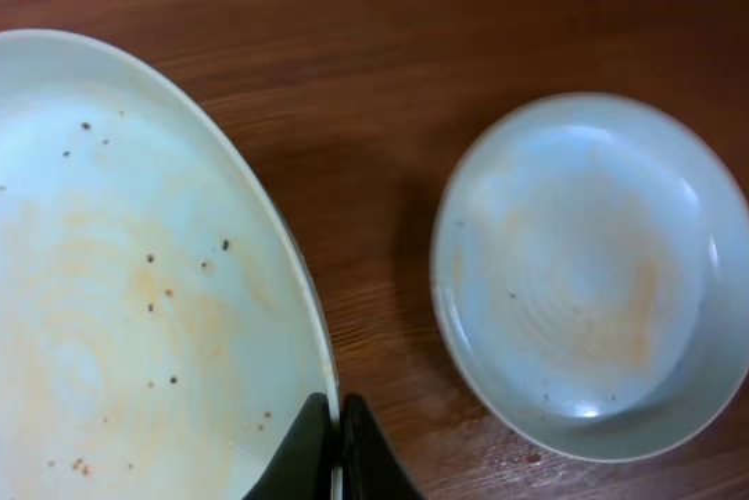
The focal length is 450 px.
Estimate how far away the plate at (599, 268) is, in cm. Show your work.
Actual span ≈ 19.5 cm
Opposite edges: (598, 95), (598, 460)
Span in the image = 460 - 95 = 365 px
Depth = focal length * actual span / span in the image = 450 * 19.5 / 365 = 24.0 cm
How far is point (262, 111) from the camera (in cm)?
23.1
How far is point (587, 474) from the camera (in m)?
0.23
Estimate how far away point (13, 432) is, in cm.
11.4
